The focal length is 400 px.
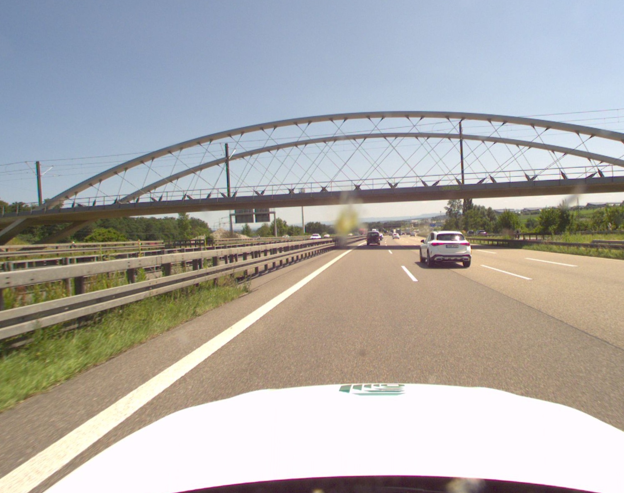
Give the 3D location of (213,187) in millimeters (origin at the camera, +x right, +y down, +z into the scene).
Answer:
(-11061, -6839, 48515)

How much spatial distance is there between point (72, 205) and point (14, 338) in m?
57.5

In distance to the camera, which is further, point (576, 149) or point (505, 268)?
point (576, 149)

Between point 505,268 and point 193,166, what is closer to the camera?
point 505,268

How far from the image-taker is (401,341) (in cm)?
562

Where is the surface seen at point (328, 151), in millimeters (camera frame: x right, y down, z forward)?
(2463, -12487, 53361)

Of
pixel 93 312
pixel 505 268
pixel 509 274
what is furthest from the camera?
pixel 505 268

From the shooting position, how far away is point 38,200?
63633mm

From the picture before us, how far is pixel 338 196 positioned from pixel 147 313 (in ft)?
120

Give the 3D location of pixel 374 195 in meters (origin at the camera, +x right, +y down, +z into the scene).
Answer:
(6.65, -5.23, 41.16)

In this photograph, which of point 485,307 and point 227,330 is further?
point 485,307

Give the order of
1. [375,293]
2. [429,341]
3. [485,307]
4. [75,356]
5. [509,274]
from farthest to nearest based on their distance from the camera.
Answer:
[509,274] → [375,293] → [485,307] → [429,341] → [75,356]

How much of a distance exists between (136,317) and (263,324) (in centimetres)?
196

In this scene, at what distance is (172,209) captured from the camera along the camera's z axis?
55794 mm

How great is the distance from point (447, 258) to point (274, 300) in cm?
860

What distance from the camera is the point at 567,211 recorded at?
65.7 m

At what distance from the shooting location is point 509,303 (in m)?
8.02

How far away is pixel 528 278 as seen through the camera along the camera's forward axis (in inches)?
478

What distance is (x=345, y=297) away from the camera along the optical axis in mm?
9664

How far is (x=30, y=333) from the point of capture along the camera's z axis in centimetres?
576

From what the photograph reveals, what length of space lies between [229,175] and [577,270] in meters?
46.0

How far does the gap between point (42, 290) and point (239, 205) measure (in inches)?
1746

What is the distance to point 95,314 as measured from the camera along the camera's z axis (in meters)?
6.91
